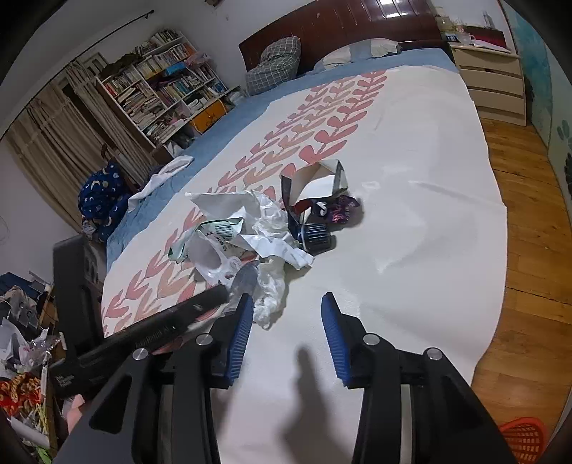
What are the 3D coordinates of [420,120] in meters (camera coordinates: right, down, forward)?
(0.246, -0.228, 0.307)

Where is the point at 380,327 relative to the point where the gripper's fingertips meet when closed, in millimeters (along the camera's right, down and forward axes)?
(73, 30, 26)

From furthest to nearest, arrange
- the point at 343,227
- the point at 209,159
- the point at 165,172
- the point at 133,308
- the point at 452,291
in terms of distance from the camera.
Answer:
the point at 165,172
the point at 209,159
the point at 133,308
the point at 343,227
the point at 452,291

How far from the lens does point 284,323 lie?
0.646 ft

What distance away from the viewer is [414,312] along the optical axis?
0.495 ft

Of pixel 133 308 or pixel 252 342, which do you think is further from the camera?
pixel 133 308

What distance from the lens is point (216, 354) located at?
2.88 inches

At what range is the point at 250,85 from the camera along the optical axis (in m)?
1.579

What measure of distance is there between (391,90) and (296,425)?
2.267 ft

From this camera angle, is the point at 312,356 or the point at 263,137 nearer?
the point at 312,356

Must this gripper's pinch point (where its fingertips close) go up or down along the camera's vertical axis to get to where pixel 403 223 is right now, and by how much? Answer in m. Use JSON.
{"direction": "up", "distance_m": 0.057}

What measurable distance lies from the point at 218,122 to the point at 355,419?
197.1 centimetres

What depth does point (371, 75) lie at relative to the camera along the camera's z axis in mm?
579

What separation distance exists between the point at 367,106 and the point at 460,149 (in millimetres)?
294

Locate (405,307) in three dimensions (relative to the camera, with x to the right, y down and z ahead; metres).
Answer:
(0.096, 0.053, 0.156)

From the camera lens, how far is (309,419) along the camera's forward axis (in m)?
0.124

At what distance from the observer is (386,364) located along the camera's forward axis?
0.062m

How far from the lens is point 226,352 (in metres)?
0.074

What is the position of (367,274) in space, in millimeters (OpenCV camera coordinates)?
(73, 29, 193)

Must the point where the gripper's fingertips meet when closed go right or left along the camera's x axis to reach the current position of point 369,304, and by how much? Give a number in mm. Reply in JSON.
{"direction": "right", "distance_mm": 69}

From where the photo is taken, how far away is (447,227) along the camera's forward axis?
18.0 cm

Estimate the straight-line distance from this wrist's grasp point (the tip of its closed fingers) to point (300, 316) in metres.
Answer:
0.074

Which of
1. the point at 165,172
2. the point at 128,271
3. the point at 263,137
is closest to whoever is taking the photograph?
the point at 128,271

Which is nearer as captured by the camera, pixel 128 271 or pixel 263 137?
pixel 128 271

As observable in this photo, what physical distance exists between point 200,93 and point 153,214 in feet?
7.529

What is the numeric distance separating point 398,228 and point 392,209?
0.029 meters

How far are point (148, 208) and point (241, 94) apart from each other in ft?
7.085
